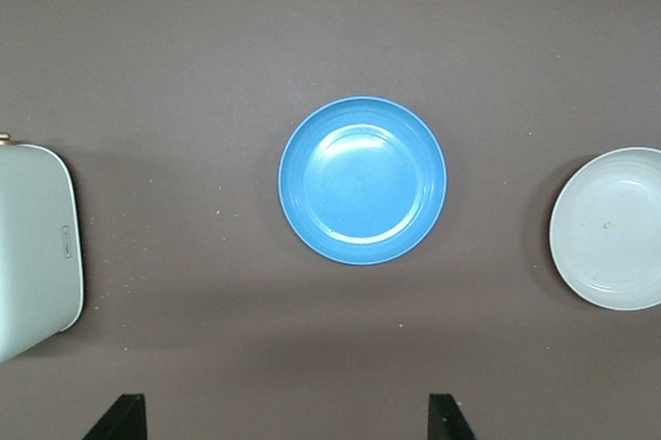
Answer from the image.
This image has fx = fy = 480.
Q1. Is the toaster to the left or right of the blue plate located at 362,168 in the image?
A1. left

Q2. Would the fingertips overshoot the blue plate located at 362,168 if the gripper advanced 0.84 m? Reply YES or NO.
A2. YES

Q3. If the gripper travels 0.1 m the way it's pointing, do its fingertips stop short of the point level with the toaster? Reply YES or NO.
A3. YES

